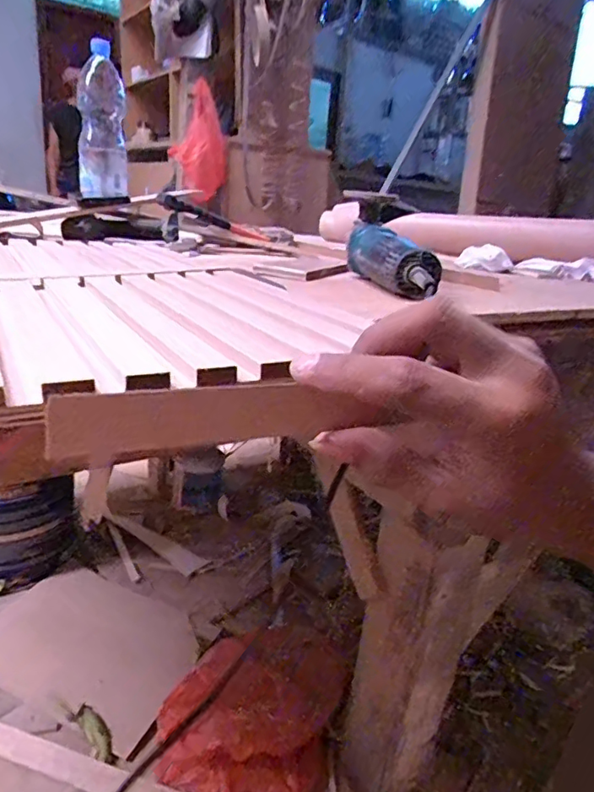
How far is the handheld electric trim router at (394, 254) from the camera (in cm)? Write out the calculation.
Opposite edges: (348, 238), (438, 287)
Actual size ≈ 12.0 cm
Size in the image = sqrt((438 - 348)^2 + (287 - 238)^2) = 102 px
Focal length ≈ 540 px
Depth = focal length * actual size / size in the image = 540 * 12.0 / 102 = 63.5 cm
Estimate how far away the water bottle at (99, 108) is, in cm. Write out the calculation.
Opposite edges: (99, 37), (102, 199)
Actual size ≈ 30.7 cm
Size in the image = sqrt((102 - 99)^2 + (199 - 37)^2) = 162 px
Depth = focal length * actual size / size in the image = 540 * 30.7 / 162 = 102.3 cm
